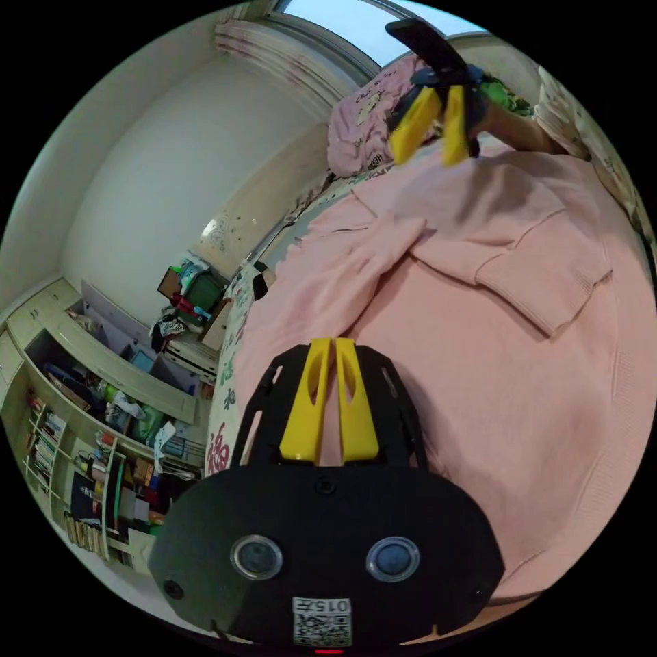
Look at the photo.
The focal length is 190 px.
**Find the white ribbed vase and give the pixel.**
I can't spot any white ribbed vase.

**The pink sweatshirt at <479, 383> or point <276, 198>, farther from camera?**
point <276, 198>

